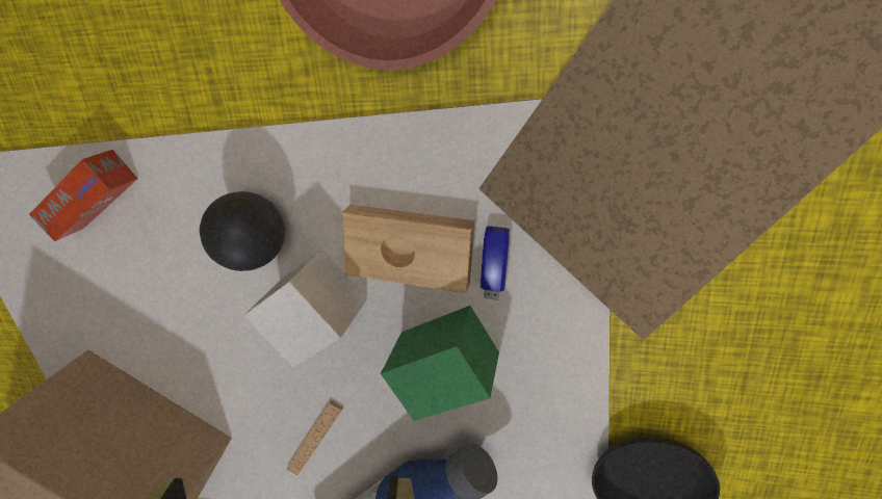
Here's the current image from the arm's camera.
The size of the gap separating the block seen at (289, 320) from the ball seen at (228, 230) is 1.3 centimetres.
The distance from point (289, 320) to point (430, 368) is 7.8 centimetres.
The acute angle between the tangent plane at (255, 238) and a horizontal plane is 50 deg.
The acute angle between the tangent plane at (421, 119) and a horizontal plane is 0 deg.
